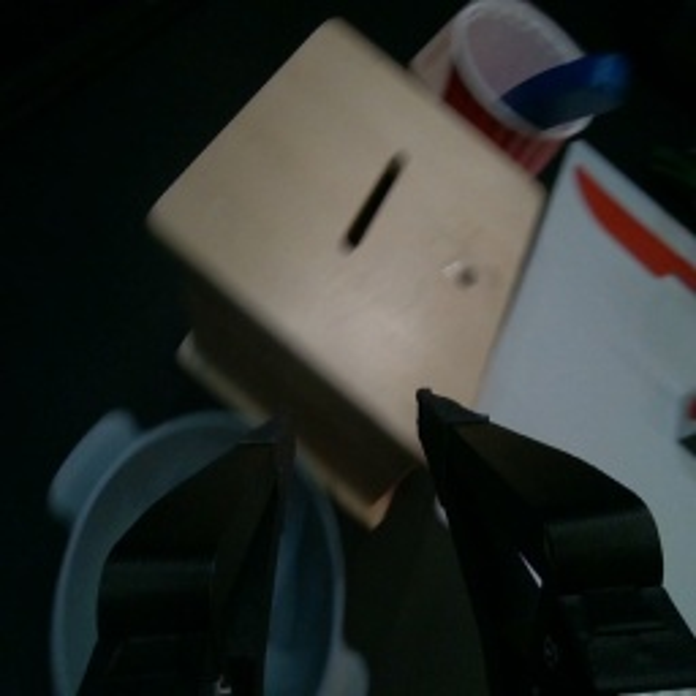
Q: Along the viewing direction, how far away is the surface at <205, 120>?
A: 324 millimeters.
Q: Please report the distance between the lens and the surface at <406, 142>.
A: 217 millimeters.
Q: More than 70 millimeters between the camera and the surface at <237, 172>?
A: Yes.
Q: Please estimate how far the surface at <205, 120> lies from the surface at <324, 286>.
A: 208 millimeters.
